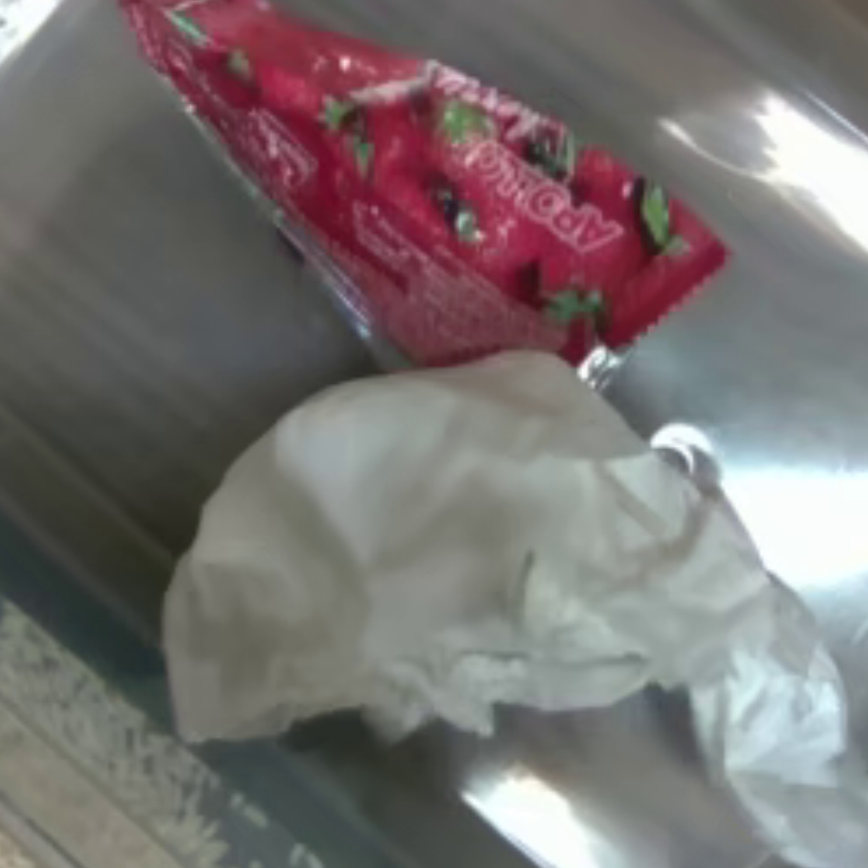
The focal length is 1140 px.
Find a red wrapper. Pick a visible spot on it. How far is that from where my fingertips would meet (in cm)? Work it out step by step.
Where the fingertips would meet: pixel (380, 730), depth ≈ 9.5 cm
Red wrapper: pixel (484, 232), depth ≈ 21.8 cm
Ahead = object depth − fingertip depth = 21.8 − 9.5 = 12.3 cm
Right of the fingertips ≈ 1.9 cm
Down from the fingertips ≈ -5.2 cm
Total distance = √(ahead² + right² + down²) = √(12.3² + 1.9² + (-5.2)²) = 13.5 cm
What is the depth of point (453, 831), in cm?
23.5
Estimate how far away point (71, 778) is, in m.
0.24
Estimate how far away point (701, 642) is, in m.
0.20
